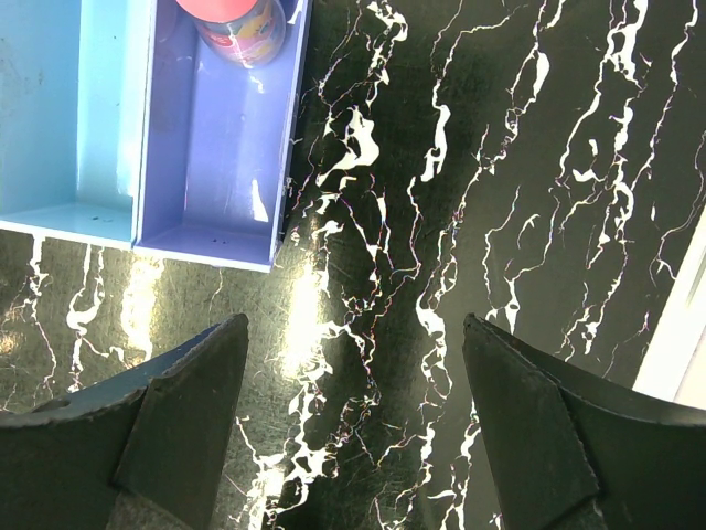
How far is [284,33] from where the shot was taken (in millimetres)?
243

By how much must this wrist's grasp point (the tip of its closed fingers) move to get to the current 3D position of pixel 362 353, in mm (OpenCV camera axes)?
(6, 46, 185)

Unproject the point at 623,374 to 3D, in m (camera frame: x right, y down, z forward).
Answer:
(0.215, 0.085, 0.346)

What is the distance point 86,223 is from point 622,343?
0.39 metres

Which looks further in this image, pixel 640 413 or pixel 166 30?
pixel 166 30

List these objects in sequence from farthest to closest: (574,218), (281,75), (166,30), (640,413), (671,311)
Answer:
(671,311)
(574,218)
(281,75)
(166,30)
(640,413)

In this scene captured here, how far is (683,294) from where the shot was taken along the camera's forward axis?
1.093ft

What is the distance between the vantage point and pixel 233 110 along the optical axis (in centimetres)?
28.5

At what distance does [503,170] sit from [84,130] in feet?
0.94

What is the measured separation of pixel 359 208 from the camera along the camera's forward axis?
308mm

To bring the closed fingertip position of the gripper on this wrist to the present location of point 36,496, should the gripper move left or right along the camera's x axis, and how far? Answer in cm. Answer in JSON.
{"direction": "left", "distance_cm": 4.1}

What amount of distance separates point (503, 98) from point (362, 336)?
197 millimetres

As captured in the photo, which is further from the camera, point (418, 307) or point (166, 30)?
point (418, 307)

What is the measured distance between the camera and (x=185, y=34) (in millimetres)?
244

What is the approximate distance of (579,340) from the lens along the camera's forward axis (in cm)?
33.8

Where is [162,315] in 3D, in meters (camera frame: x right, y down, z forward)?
(-0.146, 0.034, 0.322)

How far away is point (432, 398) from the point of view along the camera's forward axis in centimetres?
34.5

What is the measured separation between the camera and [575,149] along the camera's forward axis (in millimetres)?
303

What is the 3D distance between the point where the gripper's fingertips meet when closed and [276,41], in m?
0.17

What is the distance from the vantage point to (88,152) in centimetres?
28.7

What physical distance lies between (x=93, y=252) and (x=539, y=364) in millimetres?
316

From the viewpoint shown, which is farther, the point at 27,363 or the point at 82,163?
the point at 27,363

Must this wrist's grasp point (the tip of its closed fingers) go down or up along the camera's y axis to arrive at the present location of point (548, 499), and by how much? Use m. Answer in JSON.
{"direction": "down", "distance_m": 0.026}

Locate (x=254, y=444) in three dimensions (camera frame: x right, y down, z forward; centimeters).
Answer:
(-8.4, 14.2, 35.0)

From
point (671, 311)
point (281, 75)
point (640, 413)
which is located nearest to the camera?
point (640, 413)

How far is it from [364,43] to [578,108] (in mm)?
154

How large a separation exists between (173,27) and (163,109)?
0.142 ft
